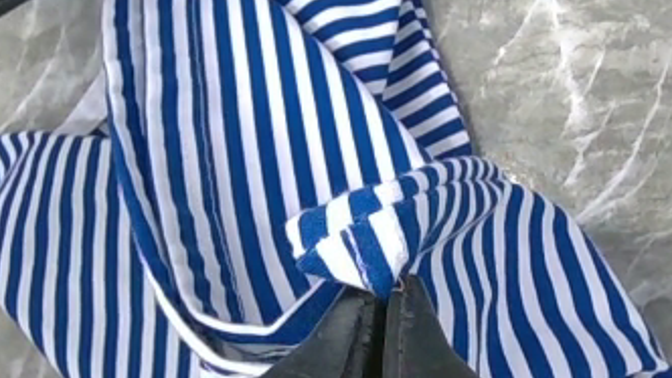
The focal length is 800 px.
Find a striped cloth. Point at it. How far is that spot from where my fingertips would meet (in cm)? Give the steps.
Where the fingertips would meet: at (386, 295), depth ≈ 14.9 cm
Striped cloth: at (274, 160), depth ≈ 29.3 cm
Ahead = object depth - fingertip depth = 29.3 - 14.9 = 14.4 cm
Right of the fingertips ≈ -4.6 cm
Down from the fingertips ≈ -3.2 cm
Straight-line distance = √(ahead² + right² + down²) = √(14.4² + (-4.6)² + (-3.2)²) = 15.5 cm
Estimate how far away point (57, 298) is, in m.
0.309
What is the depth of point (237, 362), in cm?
27.8
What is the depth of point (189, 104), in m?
0.298
